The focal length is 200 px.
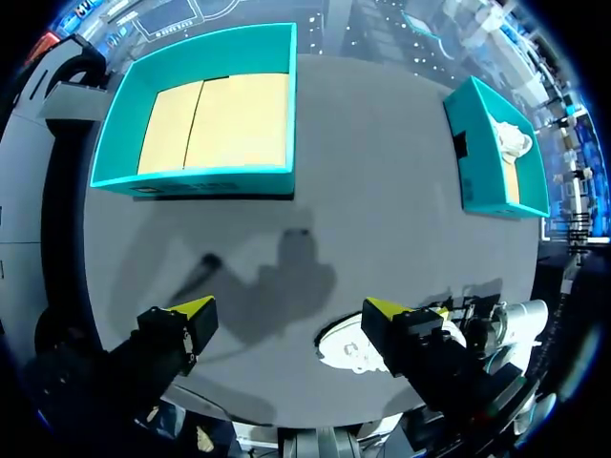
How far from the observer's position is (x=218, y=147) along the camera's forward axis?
1.143 ft

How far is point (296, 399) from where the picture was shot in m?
0.352

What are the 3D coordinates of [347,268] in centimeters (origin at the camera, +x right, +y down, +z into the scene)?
(9.3, 7.5, 35.5)

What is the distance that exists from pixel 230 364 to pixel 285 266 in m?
0.266

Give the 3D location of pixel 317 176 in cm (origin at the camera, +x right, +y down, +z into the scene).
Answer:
(3.7, -9.3, 35.6)

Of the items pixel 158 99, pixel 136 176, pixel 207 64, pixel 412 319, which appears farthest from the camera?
pixel 158 99

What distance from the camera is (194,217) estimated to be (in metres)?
0.355

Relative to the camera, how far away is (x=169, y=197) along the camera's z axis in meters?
0.355

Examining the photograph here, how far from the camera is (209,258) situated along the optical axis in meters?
0.355

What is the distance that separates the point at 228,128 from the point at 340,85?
0.846 ft

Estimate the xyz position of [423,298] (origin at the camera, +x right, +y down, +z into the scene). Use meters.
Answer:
(0.272, 0.153, 0.355)

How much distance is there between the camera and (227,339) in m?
0.353

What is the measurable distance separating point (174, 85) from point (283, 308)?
0.577m

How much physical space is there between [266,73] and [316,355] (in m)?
0.611

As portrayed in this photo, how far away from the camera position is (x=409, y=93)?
0.357m

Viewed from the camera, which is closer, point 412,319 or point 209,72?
point 412,319

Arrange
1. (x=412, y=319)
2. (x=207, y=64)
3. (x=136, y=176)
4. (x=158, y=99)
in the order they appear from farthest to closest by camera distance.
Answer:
(x=158, y=99)
(x=207, y=64)
(x=136, y=176)
(x=412, y=319)

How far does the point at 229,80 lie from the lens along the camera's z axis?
34.8 cm

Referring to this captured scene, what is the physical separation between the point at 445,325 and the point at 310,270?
30.2 centimetres

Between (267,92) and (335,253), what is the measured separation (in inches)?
13.87

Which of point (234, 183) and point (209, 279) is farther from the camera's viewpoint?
point (209, 279)

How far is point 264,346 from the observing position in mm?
354

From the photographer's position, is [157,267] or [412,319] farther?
[157,267]
